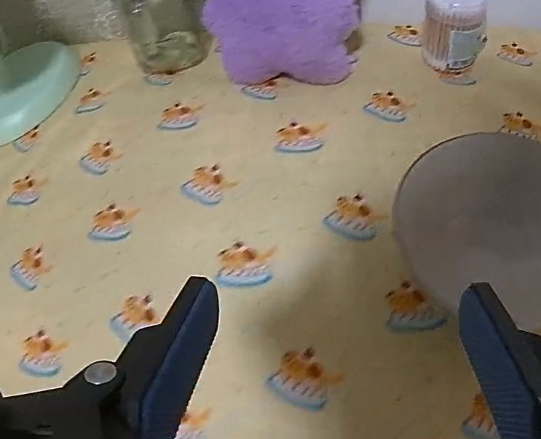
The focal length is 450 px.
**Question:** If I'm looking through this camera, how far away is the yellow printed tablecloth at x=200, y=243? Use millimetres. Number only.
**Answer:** 317

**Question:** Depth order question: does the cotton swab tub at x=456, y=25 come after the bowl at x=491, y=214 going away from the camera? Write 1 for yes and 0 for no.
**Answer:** 1

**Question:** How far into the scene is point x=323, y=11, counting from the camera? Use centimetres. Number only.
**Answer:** 33.2

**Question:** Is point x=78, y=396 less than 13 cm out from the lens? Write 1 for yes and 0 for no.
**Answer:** 1

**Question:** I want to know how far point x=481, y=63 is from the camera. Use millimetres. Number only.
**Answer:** 381

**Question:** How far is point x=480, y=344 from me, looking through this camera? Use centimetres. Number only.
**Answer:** 9.1

